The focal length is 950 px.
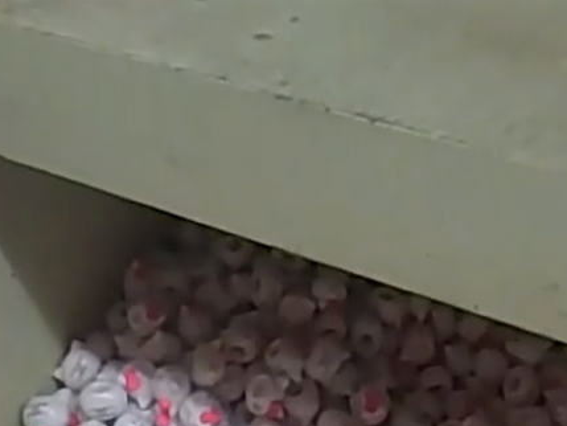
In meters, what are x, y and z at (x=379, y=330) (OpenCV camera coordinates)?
(0.059, 0.072, 0.581)

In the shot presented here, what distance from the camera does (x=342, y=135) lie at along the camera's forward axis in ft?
1.035

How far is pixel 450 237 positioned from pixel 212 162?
0.297 ft

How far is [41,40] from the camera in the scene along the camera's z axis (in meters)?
0.359

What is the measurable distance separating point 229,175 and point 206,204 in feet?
0.055

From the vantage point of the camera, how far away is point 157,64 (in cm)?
33.9

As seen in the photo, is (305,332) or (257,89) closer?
(257,89)

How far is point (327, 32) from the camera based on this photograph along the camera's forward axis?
14.36 inches

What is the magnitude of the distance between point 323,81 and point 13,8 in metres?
0.135

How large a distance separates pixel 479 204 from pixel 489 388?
31.0 centimetres

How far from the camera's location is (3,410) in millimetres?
520

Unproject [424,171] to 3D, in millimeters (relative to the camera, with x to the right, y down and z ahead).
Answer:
(46, -13, 308)

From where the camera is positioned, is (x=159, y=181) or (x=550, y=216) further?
(x=159, y=181)

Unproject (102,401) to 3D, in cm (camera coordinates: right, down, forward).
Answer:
(-10.1, 10.5, 52.7)

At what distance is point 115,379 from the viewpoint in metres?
0.535

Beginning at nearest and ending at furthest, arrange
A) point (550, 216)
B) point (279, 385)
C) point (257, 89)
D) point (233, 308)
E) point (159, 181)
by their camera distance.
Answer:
point (550, 216), point (257, 89), point (159, 181), point (279, 385), point (233, 308)

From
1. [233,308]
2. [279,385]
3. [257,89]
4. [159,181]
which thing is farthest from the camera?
[233,308]

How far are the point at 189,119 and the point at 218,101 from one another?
1.6 cm

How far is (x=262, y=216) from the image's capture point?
345mm

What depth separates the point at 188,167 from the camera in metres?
0.351

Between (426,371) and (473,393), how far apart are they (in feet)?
0.106

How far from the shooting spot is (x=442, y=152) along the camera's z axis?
11.91 inches

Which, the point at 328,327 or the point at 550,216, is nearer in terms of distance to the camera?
the point at 550,216
